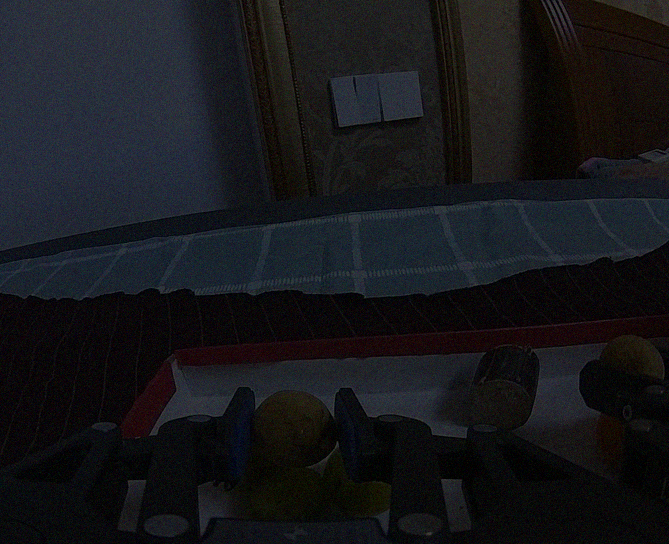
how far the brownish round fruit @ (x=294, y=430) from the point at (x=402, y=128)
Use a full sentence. Going straight from the brownish round fruit @ (x=294, y=430) to the point at (x=402, y=128) covers 73.6cm.
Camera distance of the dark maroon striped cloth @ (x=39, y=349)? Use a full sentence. The estimated depth of the dark maroon striped cloth @ (x=39, y=349) from the camera is 29.3cm.
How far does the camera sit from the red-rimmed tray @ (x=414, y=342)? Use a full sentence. Relative to the camera, the red-rimmed tray @ (x=414, y=342) sits at a depth of 22.3cm.
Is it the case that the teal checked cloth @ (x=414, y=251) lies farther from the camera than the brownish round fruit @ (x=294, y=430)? yes
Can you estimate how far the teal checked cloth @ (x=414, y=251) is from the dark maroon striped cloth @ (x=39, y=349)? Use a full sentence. The estimated distance from the teal checked cloth @ (x=414, y=251) to the dark maroon striped cloth @ (x=39, y=349) is 34.1cm.
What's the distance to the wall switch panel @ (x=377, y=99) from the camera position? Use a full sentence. The wall switch panel @ (x=377, y=99) is at a depth of 73.3cm.
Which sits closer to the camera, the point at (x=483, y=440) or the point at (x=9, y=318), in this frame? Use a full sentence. Comparing the point at (x=483, y=440) and the point at (x=9, y=318), the smaller distance from the camera belongs to the point at (x=483, y=440).
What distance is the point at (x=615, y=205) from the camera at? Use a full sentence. The z-distance from the camera to the point at (x=615, y=205) is 42.7cm.
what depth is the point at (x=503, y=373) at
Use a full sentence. The z-distance from the camera to the point at (x=503, y=373) is 18.9cm.
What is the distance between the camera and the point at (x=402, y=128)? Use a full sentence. The point at (x=402, y=128) lies at roughly 77.7cm from the camera.
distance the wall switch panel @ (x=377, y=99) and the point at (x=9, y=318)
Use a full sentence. The distance of the wall switch panel @ (x=377, y=99) from the point at (x=9, y=318) is about 66.3cm.
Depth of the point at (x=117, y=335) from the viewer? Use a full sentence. The estimated depth of the point at (x=117, y=335) from the camera is 30.5cm.
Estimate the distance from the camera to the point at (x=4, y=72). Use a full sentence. The estimated depth of the point at (x=4, y=72) from the camera is 57.9cm.
